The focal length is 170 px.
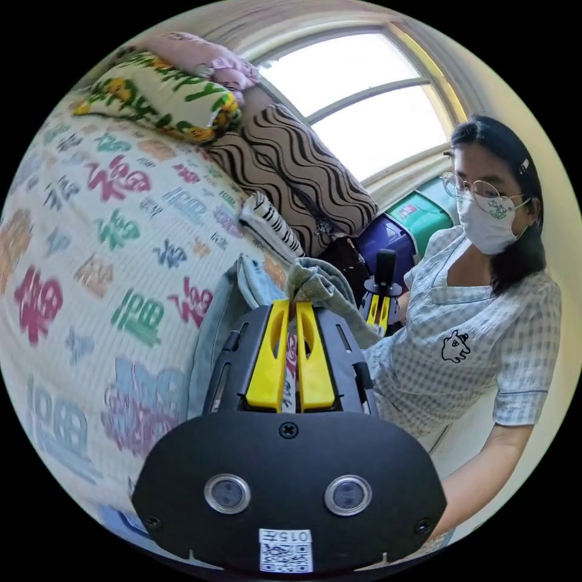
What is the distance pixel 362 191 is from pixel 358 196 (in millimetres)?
63

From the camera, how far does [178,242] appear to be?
372 millimetres

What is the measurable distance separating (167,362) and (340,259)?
1.03 metres

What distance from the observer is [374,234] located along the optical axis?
1040 millimetres

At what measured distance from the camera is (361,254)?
1039 millimetres

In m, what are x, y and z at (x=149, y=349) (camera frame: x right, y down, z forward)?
(-0.261, 0.094, 0.233)

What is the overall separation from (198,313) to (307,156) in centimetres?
102.8

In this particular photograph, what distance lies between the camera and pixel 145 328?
240 mm

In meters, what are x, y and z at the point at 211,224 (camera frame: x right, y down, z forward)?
(-0.282, -0.251, 0.513)

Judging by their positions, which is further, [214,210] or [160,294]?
[214,210]

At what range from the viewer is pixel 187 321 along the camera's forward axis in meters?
0.33

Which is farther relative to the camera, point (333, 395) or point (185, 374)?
point (185, 374)

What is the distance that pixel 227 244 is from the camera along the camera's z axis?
1.796ft

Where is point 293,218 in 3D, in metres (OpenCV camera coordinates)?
(0.001, -0.506, 1.029)

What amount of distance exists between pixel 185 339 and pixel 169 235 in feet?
0.88

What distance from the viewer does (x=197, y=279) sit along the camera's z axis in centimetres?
38.8

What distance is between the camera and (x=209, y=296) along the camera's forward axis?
40.2cm

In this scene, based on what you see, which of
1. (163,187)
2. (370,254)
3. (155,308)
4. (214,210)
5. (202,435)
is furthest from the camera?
(370,254)

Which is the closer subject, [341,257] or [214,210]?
[214,210]

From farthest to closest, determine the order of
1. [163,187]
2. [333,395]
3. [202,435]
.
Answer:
[163,187] → [333,395] → [202,435]

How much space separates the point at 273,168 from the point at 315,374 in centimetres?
111.6

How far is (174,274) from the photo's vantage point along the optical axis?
334 millimetres

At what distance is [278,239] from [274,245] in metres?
0.03
